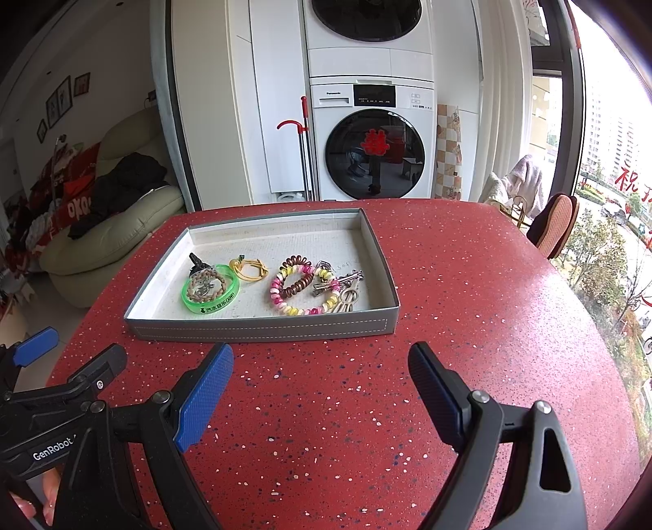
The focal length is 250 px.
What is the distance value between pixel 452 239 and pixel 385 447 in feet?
1.05

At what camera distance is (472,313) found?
0.24 meters

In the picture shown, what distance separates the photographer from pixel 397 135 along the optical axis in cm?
101.8

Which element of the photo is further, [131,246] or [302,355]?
[131,246]

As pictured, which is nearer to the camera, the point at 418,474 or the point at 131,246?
the point at 418,474

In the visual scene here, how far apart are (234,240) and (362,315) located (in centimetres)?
26.8

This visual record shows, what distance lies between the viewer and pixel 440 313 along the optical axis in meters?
0.24

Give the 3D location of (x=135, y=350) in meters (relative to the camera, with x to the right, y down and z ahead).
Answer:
(-0.215, 0.083, 0.226)

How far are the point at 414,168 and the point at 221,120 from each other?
922mm

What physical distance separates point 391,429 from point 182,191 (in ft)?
4.03

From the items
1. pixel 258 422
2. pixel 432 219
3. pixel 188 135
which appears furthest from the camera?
pixel 188 135

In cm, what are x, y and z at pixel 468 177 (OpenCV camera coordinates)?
(88.1, -59.5, 120.9)

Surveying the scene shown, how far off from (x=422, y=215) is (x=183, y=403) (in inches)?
17.76

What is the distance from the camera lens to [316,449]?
15.1 cm

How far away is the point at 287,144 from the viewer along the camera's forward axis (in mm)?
1132

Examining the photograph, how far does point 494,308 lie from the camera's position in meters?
0.24

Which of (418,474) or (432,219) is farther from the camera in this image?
(432,219)

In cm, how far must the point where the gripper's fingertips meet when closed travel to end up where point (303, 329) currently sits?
9.1

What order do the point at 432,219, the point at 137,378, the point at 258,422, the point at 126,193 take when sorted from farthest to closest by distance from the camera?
the point at 126,193
the point at 432,219
the point at 137,378
the point at 258,422

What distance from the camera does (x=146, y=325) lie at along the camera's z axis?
0.22 metres

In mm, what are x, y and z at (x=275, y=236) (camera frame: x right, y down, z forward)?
(-69, -66, 387)

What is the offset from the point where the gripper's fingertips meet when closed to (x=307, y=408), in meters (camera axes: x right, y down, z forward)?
(-0.011, 0.065, 0.049)

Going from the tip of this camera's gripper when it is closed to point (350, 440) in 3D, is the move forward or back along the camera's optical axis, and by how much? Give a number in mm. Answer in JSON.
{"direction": "forward", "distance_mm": 26}

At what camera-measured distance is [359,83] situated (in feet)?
2.87

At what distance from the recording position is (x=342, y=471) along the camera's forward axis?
0.446 feet

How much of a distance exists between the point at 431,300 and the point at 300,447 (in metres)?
0.20

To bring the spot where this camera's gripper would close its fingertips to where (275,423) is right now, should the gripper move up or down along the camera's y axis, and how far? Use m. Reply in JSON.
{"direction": "down", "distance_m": 0.075}
